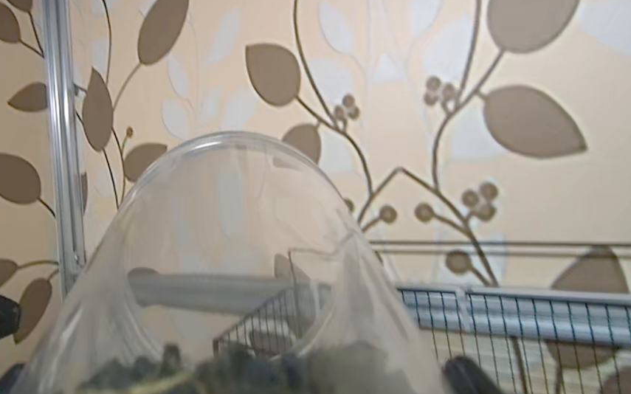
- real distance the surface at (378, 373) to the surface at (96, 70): 0.88 m
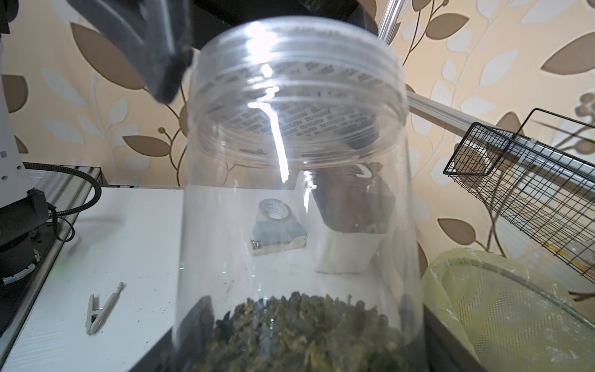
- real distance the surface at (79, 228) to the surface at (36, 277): 0.12 m
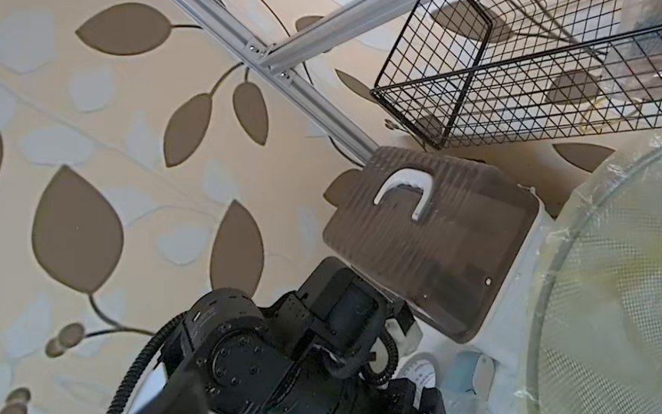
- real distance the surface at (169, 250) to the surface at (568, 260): 0.65 m
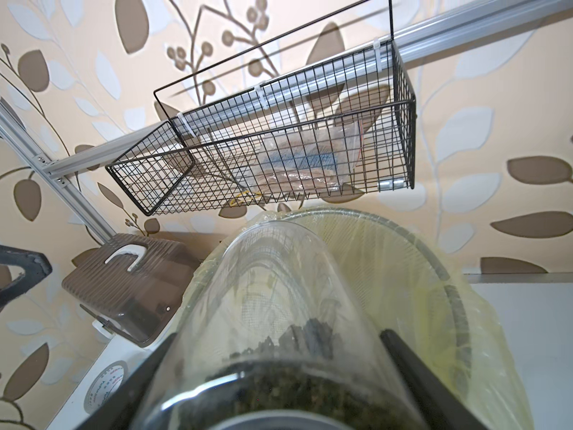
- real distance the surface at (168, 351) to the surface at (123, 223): 0.78 m
